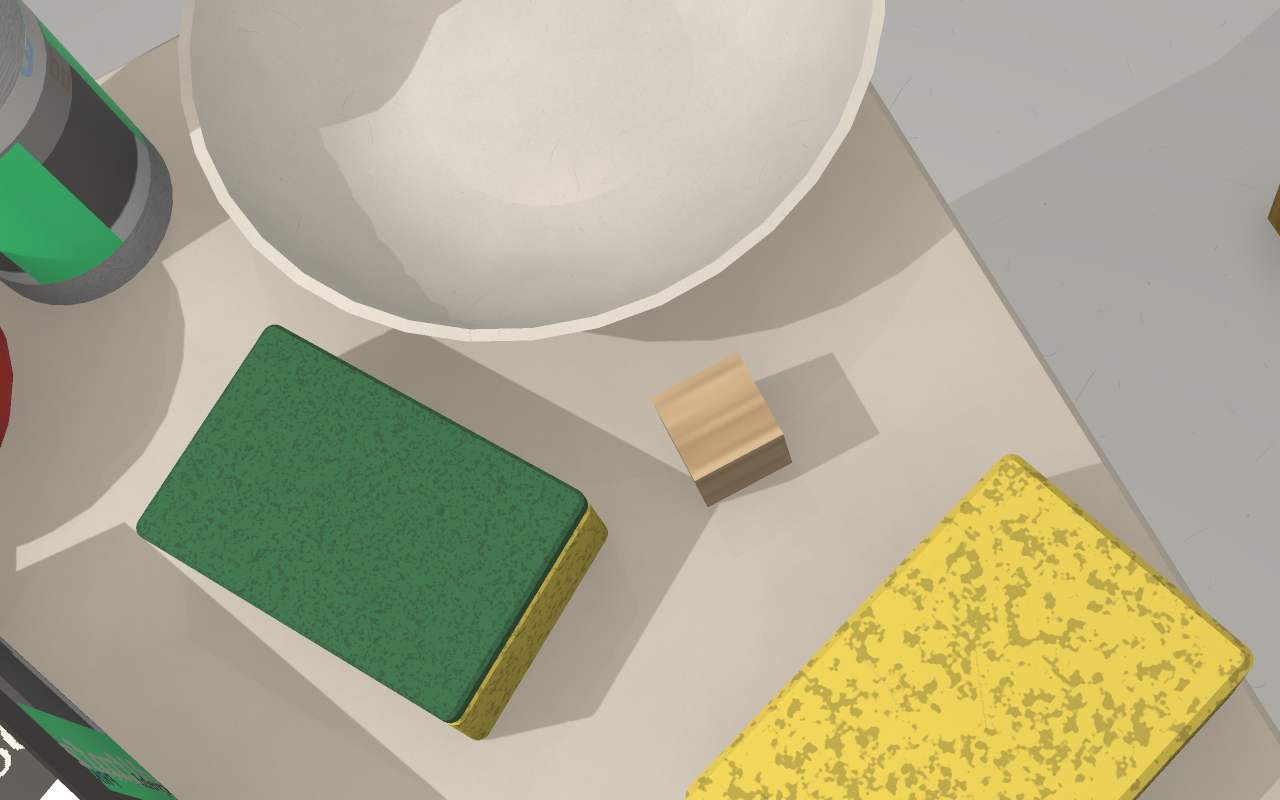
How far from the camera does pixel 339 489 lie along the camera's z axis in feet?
1.449

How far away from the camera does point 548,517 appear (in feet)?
1.415

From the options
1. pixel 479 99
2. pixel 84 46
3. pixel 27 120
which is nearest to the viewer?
pixel 27 120

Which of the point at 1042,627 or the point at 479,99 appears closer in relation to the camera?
the point at 1042,627

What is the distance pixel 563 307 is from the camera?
45.6 cm

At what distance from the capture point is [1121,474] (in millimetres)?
1131

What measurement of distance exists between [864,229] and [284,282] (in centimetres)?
15.0

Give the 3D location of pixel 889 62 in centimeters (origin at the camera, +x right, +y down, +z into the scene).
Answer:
(16.1, -21.8, 124.1)

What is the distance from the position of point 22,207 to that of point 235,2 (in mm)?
78

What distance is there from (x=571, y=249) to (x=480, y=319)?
39 millimetres

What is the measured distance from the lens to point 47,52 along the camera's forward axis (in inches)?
17.43

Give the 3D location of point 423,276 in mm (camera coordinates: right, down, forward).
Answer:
(-53, -30, 472)

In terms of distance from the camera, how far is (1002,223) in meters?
1.193

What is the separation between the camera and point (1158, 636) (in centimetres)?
40.3

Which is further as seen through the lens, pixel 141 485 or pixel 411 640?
pixel 141 485

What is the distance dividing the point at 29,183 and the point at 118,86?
0.083m

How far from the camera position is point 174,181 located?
0.512m

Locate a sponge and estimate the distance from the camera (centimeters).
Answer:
(377, 529), 43.7 centimeters
